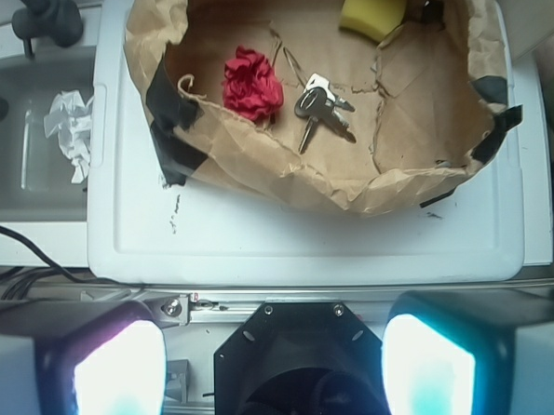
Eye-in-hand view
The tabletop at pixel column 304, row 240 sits 282mm from the camera.
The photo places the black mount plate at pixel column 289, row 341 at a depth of 238mm.
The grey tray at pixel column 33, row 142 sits 330mm from the camera.
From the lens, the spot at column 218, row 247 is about 280mm away.
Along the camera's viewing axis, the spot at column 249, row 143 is 154mm out.
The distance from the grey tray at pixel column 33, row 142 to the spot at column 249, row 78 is 276mm.
